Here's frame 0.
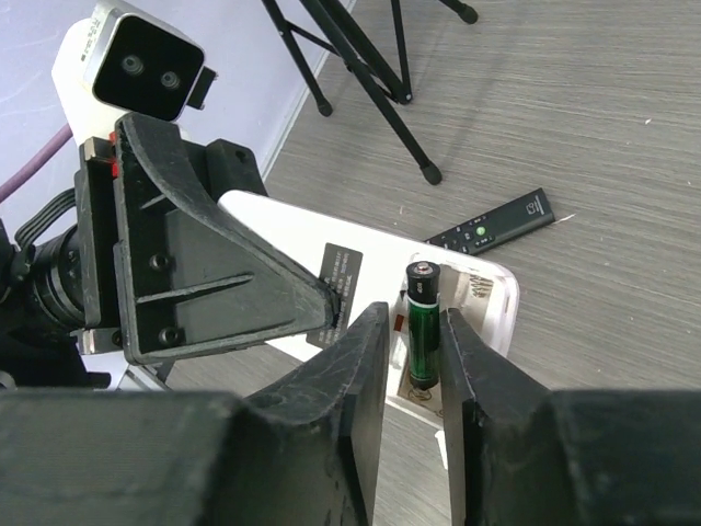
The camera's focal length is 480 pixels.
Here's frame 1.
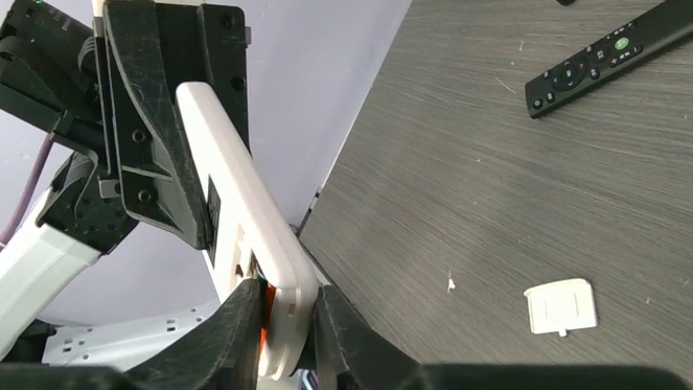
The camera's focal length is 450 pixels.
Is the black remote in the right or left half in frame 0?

Right.

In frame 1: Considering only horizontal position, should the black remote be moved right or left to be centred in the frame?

Left.

